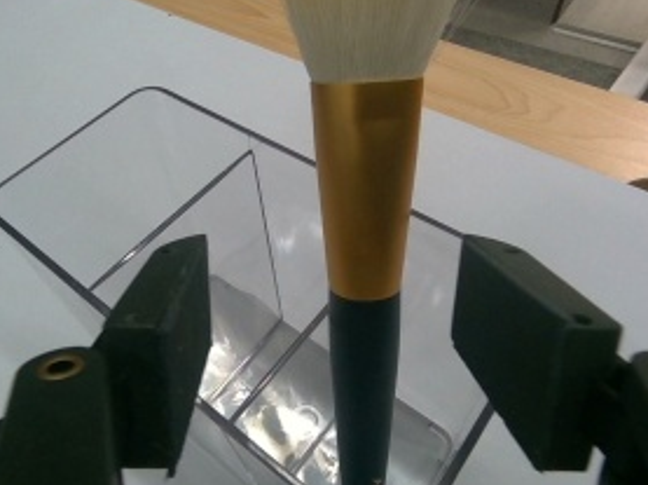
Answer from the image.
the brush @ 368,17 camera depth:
6.5 cm.
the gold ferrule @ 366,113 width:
1.6 cm.
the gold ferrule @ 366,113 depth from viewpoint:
7.3 cm.
